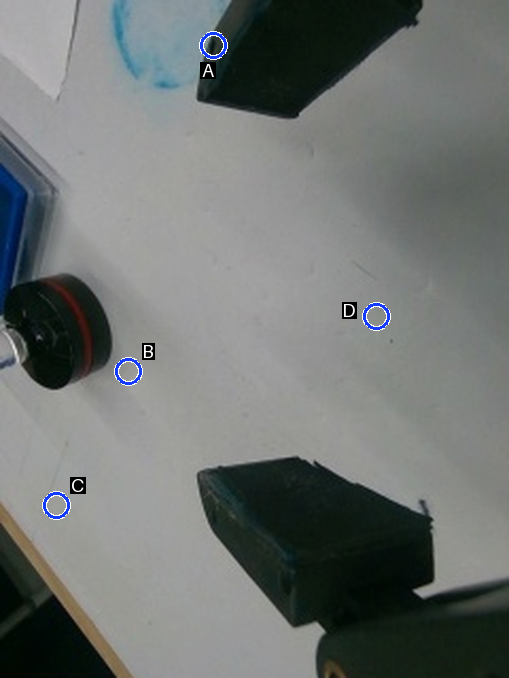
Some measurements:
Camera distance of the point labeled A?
0.089 m
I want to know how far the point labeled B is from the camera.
0.224 m
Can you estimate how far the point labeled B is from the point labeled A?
0.163 m
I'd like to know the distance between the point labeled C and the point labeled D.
0.287 m
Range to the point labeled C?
0.330 m
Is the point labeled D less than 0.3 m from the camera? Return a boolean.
True
